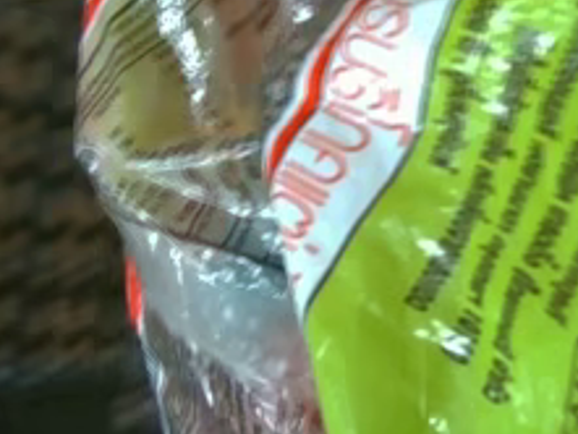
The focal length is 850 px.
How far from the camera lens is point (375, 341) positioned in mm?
74

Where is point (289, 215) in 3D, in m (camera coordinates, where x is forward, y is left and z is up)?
(0.082, 0.000, 0.000)

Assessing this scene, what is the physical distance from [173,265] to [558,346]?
5.4cm

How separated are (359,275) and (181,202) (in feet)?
0.104

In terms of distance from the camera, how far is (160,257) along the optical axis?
0.106 metres

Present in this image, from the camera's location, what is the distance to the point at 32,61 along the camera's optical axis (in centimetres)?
52.7

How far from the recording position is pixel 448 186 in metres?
0.073

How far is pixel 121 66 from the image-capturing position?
0.109 metres

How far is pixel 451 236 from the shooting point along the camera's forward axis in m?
0.072

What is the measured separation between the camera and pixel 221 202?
0.322 ft

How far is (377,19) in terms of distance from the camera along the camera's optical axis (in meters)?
0.082

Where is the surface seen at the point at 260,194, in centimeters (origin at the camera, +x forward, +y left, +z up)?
(9.4, 0.3, 0.2)

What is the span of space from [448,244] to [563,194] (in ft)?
0.037

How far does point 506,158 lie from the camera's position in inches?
2.73

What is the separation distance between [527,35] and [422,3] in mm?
12

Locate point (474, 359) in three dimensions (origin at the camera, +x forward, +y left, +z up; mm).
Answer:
(69, -15, -12)
